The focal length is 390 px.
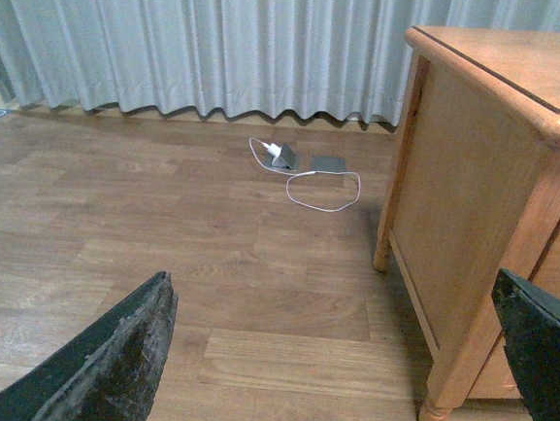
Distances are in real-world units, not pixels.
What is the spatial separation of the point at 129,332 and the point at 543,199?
36.8cm

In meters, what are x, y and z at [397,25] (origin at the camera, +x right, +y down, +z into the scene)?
(0.460, -0.723, 1.496)

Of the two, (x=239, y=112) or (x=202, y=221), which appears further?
(x=239, y=112)

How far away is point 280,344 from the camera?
0.753 meters

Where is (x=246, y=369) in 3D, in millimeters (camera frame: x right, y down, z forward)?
(-62, 290, 706)

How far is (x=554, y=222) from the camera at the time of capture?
0.347 m

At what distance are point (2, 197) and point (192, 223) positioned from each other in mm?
609

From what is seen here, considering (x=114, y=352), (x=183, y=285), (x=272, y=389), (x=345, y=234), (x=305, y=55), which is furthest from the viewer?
(x=305, y=55)

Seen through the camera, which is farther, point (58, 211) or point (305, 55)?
point (305, 55)

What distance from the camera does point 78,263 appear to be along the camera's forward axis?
0.947m

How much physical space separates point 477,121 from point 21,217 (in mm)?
1172

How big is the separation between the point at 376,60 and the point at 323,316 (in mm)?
1162

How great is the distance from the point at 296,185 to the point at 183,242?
442 mm

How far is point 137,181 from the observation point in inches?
50.66

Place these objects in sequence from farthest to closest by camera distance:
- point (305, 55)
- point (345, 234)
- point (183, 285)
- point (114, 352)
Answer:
1. point (305, 55)
2. point (345, 234)
3. point (183, 285)
4. point (114, 352)

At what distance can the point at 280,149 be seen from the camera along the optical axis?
1450mm

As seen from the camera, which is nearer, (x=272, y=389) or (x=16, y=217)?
(x=272, y=389)

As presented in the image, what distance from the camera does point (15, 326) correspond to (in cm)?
78.9

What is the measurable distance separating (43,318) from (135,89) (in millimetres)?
1152

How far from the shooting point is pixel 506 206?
0.370 metres

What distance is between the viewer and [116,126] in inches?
65.96

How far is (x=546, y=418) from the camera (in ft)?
0.260

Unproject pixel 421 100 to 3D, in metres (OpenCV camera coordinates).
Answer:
(0.241, -0.187, 0.650)
